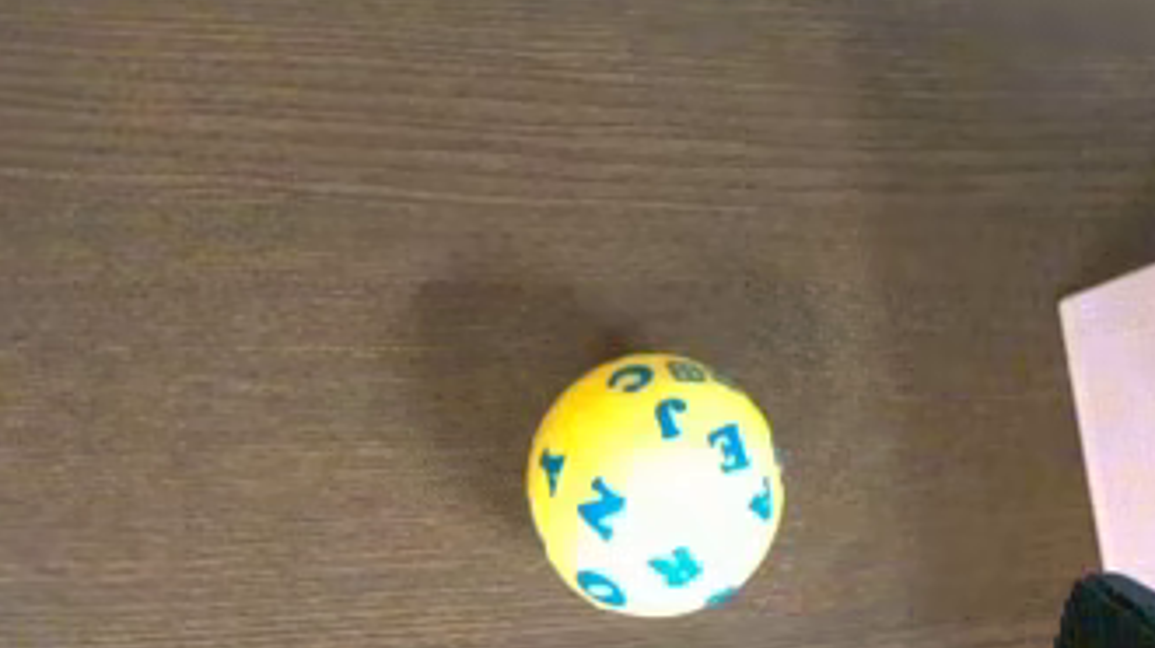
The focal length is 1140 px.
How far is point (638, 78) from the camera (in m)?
0.372
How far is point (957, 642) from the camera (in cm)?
33.4
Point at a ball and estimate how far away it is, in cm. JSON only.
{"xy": [656, 485], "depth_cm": 27.1}
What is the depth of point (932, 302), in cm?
36.4
